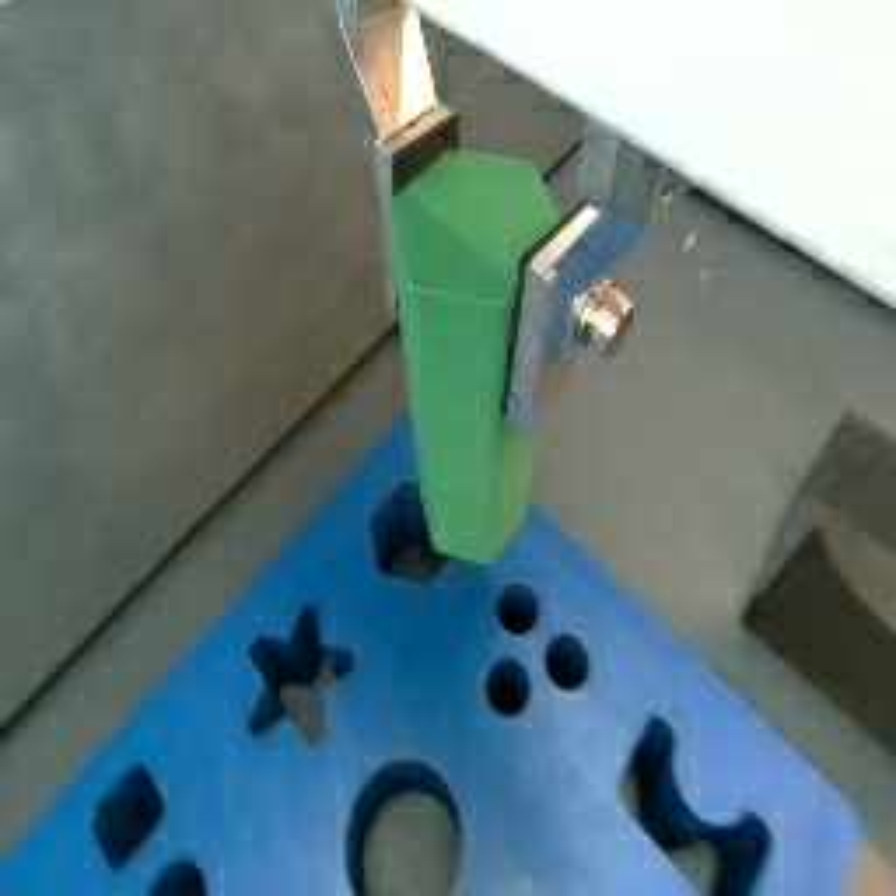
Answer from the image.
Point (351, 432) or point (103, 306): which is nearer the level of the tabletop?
point (351, 432)
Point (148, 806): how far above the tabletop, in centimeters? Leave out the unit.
3
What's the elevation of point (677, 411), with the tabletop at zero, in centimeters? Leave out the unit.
0
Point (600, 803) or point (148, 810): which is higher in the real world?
point (600, 803)
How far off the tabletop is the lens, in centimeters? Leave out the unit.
27
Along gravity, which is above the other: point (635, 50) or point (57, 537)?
point (635, 50)
